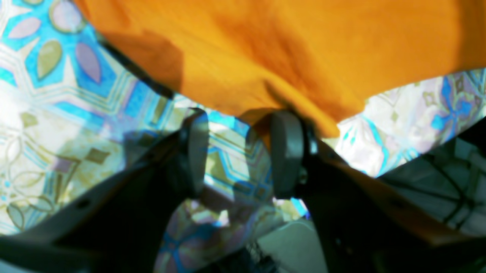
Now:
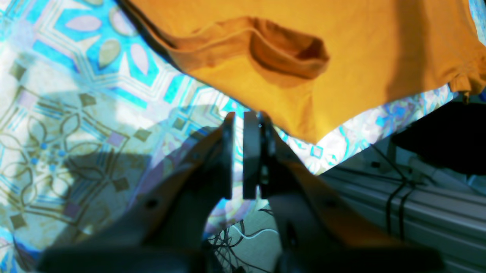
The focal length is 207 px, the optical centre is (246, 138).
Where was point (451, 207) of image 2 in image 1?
out of view
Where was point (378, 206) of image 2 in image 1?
hidden
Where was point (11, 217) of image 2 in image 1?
out of view
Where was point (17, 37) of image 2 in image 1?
out of view
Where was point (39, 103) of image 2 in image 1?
out of view
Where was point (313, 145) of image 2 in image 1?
hidden
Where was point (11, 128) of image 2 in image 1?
out of view
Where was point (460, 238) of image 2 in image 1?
out of view
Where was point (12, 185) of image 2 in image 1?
out of view
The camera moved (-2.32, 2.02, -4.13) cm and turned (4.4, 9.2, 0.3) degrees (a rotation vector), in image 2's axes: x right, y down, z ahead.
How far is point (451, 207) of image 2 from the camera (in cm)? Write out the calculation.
Same point in image 1: out of view, so can't triangulate
Estimated depth ≈ 21.2 cm
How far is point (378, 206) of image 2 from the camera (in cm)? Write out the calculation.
Same point in image 1: hidden, so can't triangulate
Estimated depth ≈ 25.8 cm
